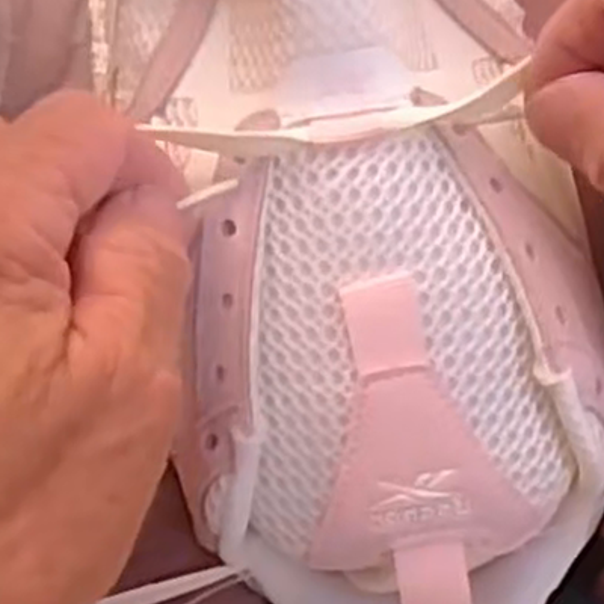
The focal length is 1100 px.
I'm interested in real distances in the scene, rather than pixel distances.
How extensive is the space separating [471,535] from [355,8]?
0.116 meters

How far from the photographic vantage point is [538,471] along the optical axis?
0.790 ft

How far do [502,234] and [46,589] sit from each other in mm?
118

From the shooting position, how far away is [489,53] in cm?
25.7

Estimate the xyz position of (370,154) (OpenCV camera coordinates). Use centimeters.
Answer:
(1.5, -3.1, 23.0)

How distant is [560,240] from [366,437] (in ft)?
0.210

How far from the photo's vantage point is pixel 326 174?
0.230 meters

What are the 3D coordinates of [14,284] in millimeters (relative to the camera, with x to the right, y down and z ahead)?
(-46, -3, 178)

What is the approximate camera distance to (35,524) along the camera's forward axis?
16.8 centimetres

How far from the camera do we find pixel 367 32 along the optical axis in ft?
0.743

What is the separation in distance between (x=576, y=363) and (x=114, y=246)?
10.1 centimetres

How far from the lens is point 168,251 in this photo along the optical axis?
203 millimetres

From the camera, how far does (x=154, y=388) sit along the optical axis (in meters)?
0.183

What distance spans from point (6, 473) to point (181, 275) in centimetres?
5.4

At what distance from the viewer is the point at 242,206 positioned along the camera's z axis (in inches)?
9.31

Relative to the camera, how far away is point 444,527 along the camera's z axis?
0.238 m

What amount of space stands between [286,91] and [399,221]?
0.121ft

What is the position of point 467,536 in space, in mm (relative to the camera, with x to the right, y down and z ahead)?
(36, 51, 240)
